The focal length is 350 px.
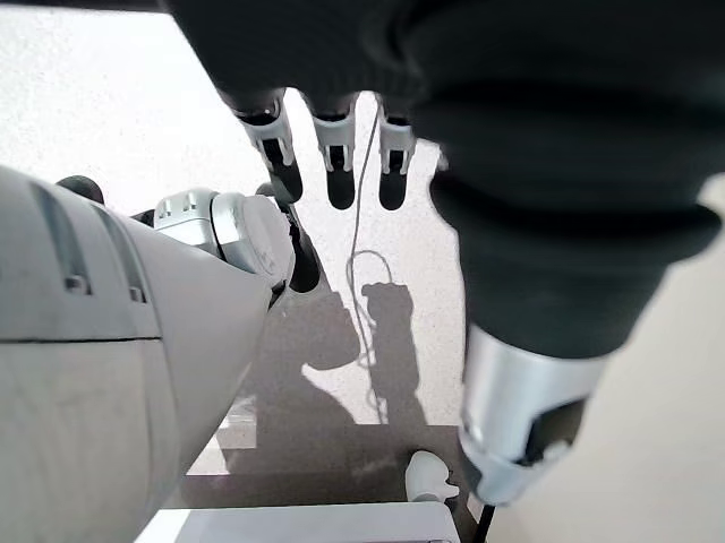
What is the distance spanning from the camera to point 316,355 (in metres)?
0.67

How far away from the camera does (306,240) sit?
1.997ft

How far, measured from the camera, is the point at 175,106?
1.778 feet

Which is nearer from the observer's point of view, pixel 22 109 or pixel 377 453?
pixel 22 109

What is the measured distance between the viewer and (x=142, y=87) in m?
0.53

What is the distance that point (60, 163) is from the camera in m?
0.54

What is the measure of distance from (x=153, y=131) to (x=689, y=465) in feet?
2.86

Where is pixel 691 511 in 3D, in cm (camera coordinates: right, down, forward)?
(40.6, 25.9, 41.8)

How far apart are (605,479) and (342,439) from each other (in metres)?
0.45

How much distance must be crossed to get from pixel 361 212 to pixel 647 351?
482mm

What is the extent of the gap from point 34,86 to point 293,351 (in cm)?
56.6

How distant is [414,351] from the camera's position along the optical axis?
26.91 inches

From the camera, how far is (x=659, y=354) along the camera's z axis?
1.587 ft

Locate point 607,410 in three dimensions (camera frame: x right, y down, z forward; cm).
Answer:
(40.2, 17.8, 55.8)

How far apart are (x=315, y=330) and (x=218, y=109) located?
1.311ft

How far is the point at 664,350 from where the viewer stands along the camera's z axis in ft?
1.57

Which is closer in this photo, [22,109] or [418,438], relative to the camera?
[22,109]

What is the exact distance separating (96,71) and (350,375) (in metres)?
0.64

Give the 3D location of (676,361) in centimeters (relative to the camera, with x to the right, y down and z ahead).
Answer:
(42.2, 8.3, 45.9)

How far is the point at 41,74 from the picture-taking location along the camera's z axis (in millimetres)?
512
